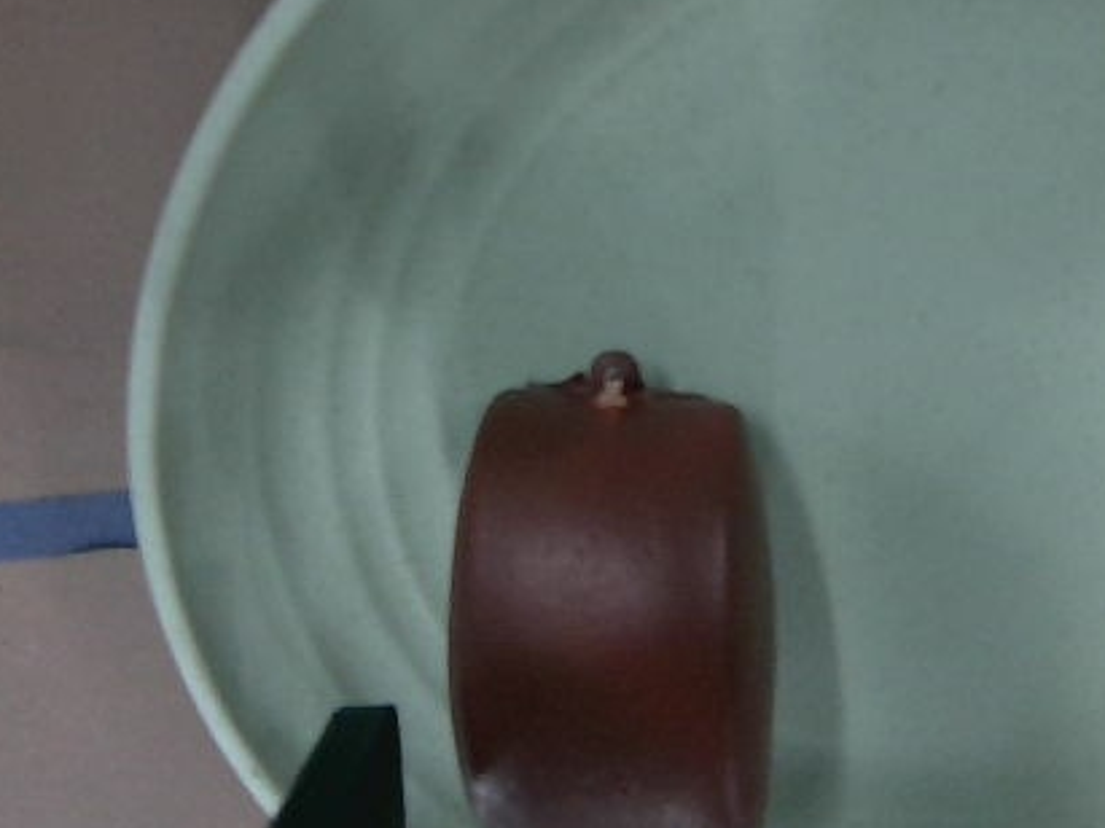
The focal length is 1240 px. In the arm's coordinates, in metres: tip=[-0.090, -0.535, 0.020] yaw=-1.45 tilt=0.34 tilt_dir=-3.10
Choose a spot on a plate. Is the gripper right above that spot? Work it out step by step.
Plate: pixel (977, 49)
Where the gripper would land: (773, 730)
Error right in the picture ~ 0.021 m
Error up in the picture ~ 0.085 m
Picture right, in the arm's axes = (cos(yaw), sin(yaw)) = (cos(-1.45), sin(-1.45)) = (0.121, -0.993)
Picture up, in the arm's axes = (-sin(yaw), cos(yaw)) = (0.993, 0.121)
Move = error right * picture right + error up * picture up = 0.021 * (0.121, -0.993) + 0.085 * (0.993, 0.121) = (0.087, -0.011) m
Goal = tip + move = (-0.090, -0.535) + (0.087, -0.011) = (-0.003, -0.546) m
Length of the move = sqrt(0.087**2 + (-0.011)**2) = 0.088 m
Lined up (within 0.02 m)? 0.088 >= 0.02, so no
